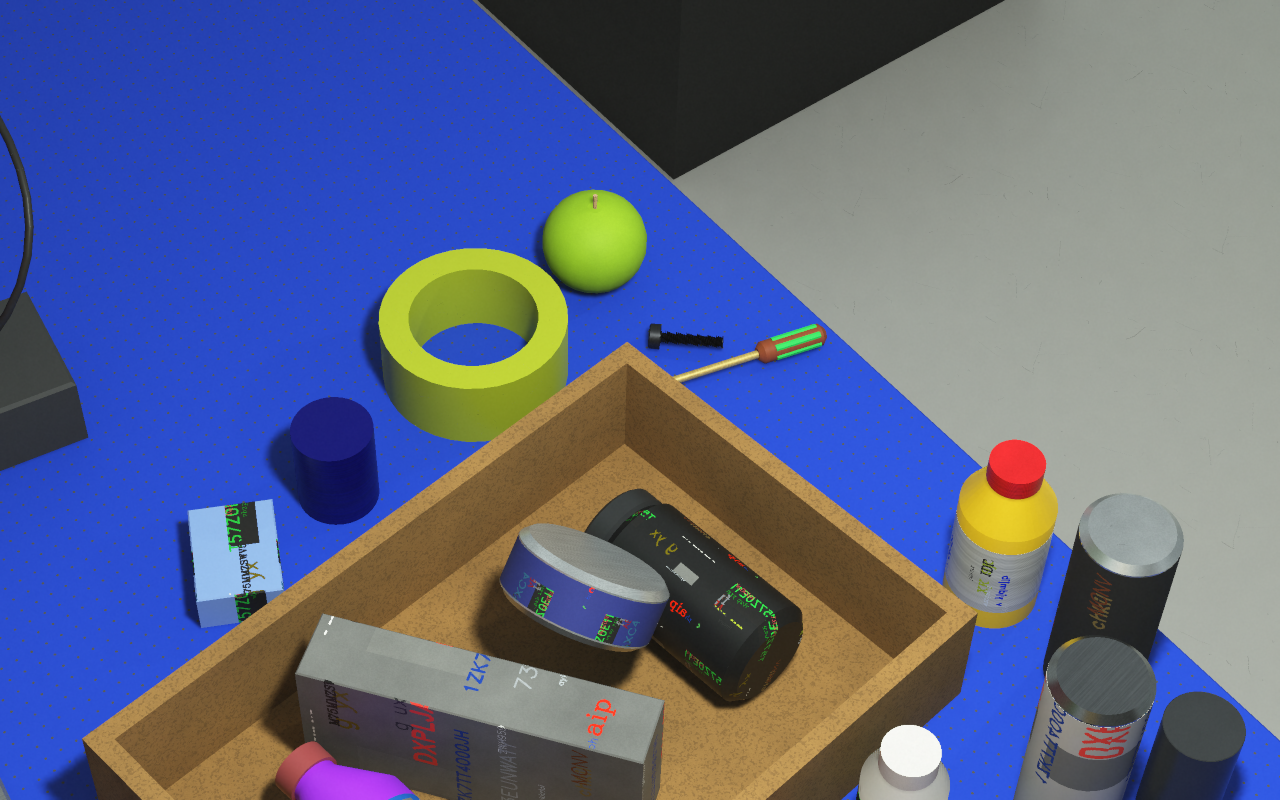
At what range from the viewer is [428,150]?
162.6cm

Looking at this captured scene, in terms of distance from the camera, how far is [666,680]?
136.3 cm

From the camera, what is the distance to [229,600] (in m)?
1.37

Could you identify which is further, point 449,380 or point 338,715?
point 449,380

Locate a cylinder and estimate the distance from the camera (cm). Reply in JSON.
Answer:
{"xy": [335, 460], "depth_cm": 138.6}

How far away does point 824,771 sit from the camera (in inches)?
50.17

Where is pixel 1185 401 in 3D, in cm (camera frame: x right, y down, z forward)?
(55.5, 0.2, 255.8)

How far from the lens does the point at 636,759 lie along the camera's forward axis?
123.2 centimetres

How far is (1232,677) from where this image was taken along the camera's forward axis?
2342 mm

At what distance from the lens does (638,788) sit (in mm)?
1249

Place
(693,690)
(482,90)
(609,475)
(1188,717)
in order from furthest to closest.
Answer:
(482,90) > (609,475) > (693,690) > (1188,717)

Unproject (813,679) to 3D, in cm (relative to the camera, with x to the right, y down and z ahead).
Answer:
(9.4, 15.2, 136.6)

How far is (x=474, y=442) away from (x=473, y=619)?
0.420 feet

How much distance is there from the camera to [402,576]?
4.481ft

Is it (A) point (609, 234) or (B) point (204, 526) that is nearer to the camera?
(B) point (204, 526)

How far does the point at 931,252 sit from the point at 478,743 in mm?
1513

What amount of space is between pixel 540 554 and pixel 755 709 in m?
0.16

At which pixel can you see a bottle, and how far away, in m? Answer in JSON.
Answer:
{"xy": [1002, 535], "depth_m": 1.332}
